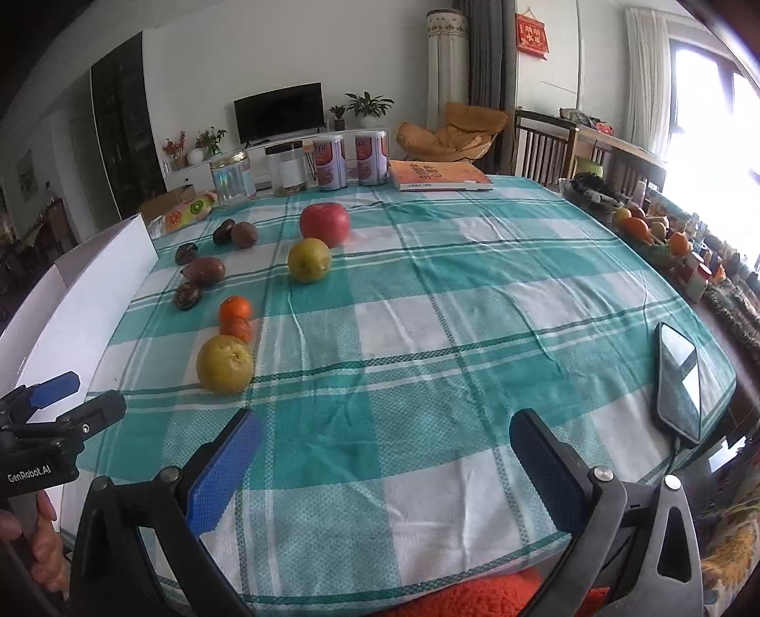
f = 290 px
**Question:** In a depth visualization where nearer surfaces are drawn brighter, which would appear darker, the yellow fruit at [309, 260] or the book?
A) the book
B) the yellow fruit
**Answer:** A) the book

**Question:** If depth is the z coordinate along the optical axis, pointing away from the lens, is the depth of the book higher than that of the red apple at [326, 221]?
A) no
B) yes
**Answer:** B) yes

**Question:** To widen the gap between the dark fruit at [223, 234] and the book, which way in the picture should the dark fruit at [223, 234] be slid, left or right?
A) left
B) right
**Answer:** A) left

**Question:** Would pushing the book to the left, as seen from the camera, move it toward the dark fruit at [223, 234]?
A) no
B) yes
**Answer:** B) yes

